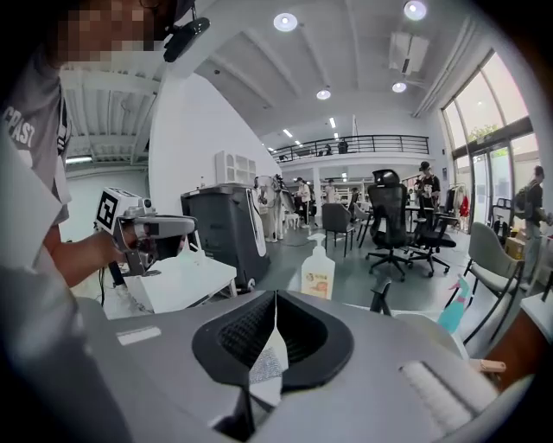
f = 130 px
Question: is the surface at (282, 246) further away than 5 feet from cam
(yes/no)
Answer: Yes

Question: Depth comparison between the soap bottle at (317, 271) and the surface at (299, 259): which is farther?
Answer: The surface at (299, 259)

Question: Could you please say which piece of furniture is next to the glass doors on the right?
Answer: A grey chair is next to the glass doors.

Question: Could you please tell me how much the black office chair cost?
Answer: Can't tell from the photo.

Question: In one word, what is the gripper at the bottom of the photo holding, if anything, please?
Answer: Nothing

